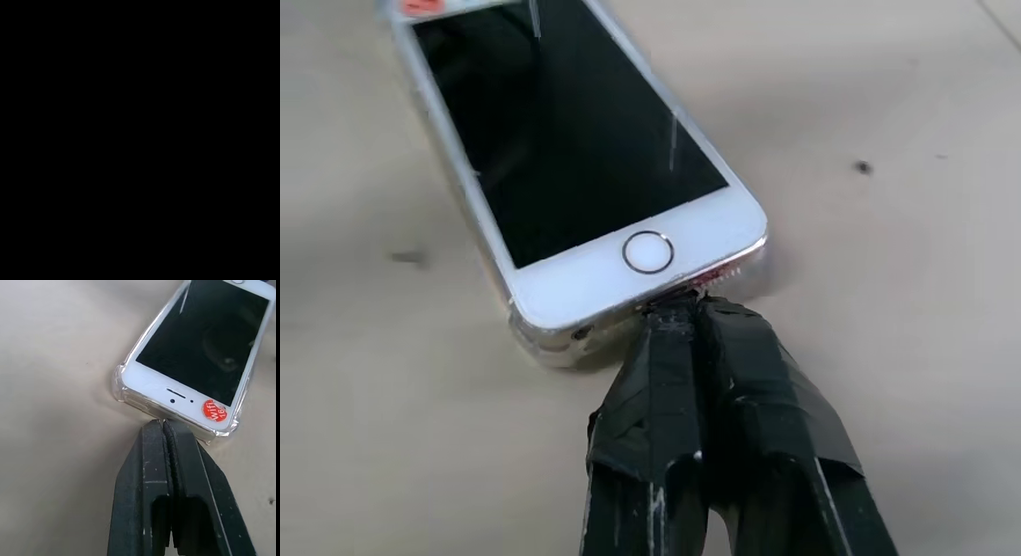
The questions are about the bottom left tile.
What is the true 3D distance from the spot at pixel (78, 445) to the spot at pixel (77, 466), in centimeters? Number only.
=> 0.9
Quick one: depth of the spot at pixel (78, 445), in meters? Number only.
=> 0.096
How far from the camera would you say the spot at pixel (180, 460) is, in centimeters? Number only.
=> 6.5
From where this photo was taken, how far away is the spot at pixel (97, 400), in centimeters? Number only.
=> 10.8
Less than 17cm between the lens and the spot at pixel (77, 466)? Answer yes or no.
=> yes
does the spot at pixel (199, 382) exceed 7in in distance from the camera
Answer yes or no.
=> no
